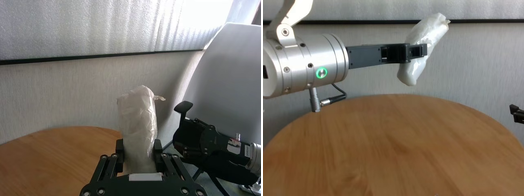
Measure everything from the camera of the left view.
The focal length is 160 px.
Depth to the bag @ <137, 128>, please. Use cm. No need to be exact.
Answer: Somewhere near 17 cm.
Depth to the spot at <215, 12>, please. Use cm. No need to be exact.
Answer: Somewhere near 112 cm.
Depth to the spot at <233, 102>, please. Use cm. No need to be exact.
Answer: Somewhere near 109 cm.
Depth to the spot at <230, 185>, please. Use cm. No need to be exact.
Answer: Somewhere near 143 cm.
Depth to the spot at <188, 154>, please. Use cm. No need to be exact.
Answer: Somewhere near 35 cm.
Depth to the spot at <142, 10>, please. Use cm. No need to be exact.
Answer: Somewhere near 63 cm.
